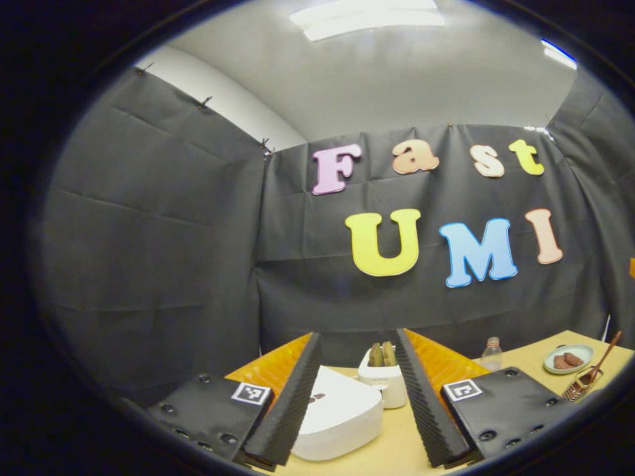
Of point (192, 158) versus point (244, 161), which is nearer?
point (192, 158)

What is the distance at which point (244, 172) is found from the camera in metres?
1.233

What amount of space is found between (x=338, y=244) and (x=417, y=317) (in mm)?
529

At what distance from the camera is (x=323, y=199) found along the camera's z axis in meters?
1.141

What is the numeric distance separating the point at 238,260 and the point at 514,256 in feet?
4.562

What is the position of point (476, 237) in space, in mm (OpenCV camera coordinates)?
(717, -8, 764)

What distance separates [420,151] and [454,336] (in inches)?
44.10

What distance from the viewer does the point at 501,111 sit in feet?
4.646

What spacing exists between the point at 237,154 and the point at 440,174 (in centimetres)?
121.4

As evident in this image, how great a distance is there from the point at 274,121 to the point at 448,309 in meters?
3.077

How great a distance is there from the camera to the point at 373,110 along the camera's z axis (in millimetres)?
2318

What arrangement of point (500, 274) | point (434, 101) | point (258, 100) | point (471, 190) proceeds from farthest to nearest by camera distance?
1. point (258, 100)
2. point (434, 101)
3. point (471, 190)
4. point (500, 274)

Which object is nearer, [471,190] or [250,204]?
[471,190]

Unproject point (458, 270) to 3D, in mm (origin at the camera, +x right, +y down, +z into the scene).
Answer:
(603, 159, 755)

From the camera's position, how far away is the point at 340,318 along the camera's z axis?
89.4cm

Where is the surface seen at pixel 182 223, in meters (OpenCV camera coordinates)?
(-0.627, -0.074, 0.826)

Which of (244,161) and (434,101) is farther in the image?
(434,101)

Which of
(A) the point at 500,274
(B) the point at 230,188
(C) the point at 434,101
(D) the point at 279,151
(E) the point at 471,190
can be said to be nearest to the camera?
(A) the point at 500,274

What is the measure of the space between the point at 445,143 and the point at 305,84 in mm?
2055

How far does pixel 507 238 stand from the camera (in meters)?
0.685

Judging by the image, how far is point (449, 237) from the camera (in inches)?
32.16

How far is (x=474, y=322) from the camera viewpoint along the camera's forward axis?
2.130 feet

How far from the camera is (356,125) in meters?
2.738
